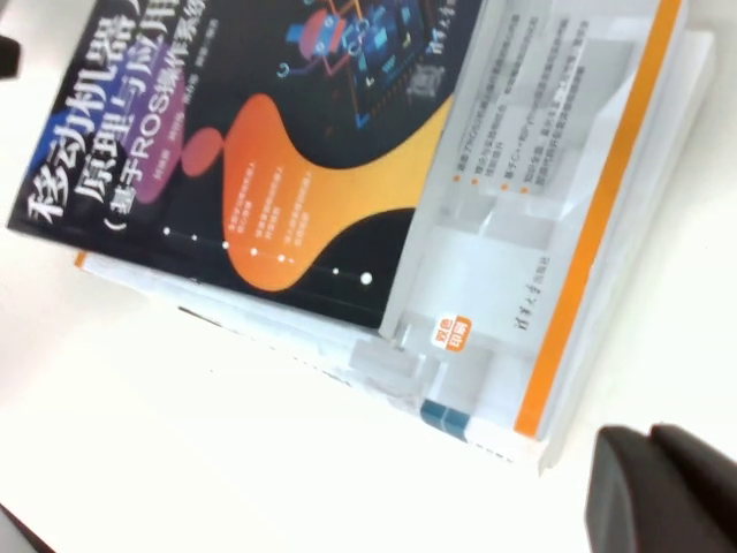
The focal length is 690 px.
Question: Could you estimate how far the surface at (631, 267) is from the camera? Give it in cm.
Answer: Somewhere near 30.0 centimetres.

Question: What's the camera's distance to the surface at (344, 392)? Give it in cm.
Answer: The camera is 33.7 centimetres from the surface at (344, 392).

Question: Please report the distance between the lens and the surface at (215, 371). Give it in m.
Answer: Somewhere near 0.372 metres.

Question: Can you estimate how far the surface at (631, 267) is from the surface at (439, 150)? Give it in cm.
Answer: About 9.7 centimetres.

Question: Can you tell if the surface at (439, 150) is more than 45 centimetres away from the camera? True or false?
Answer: false

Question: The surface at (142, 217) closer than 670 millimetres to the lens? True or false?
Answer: true

